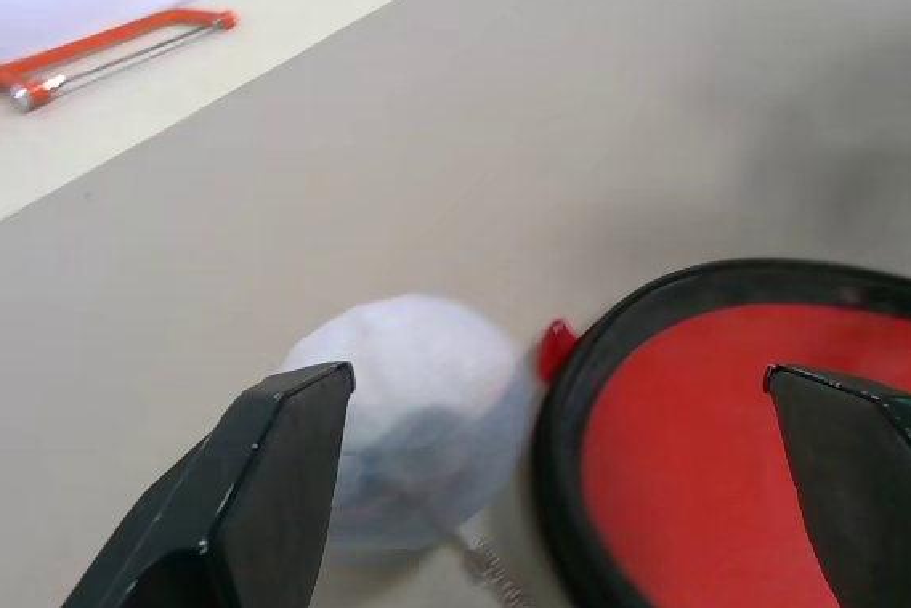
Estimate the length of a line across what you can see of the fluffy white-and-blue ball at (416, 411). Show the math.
Physical size: about 6.3 cm
Opposite edges: (386, 300), (449, 528)
Size in pixels = sqrt((449 - 386)^2 + (528 - 300)^2) = 237 px
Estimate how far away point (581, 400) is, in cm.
20.5
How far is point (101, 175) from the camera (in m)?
0.37
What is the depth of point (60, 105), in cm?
45.8
